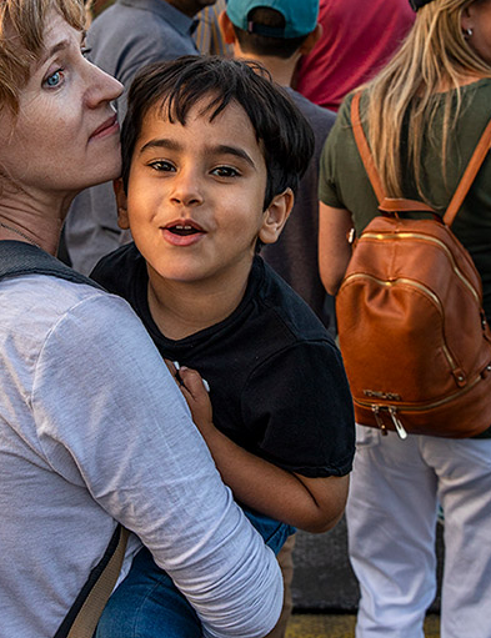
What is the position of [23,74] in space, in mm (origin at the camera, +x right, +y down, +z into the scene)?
(-285, -314, 1379)

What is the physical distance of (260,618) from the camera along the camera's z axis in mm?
1531

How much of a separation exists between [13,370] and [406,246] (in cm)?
129

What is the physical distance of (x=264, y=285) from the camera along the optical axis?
1769mm

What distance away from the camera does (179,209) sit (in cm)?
163

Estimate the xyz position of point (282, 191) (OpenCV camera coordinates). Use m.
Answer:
(0.06, -0.21, 1.81)

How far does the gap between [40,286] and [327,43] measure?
3451mm

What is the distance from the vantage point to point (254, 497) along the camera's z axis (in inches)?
64.2

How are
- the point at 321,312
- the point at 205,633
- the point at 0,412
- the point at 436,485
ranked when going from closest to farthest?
the point at 0,412 < the point at 205,633 < the point at 436,485 < the point at 321,312

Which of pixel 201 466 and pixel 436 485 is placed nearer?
pixel 201 466

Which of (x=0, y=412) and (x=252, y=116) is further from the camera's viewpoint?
(x=252, y=116)

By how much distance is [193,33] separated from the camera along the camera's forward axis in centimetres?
416

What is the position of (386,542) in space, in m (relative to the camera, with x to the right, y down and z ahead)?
(0.35, 0.56, 2.80)

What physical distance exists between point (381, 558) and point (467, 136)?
3.54 ft

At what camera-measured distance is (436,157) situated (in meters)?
2.51

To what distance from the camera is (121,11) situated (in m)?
3.68

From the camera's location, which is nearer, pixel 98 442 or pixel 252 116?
pixel 98 442

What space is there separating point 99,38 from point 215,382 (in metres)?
2.30

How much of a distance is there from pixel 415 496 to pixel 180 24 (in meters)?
1.83

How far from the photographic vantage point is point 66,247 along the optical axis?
3.80 meters

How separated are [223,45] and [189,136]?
2732 mm

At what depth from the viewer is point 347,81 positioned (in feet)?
14.9

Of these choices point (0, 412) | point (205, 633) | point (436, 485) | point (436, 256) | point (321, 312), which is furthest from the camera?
point (321, 312)
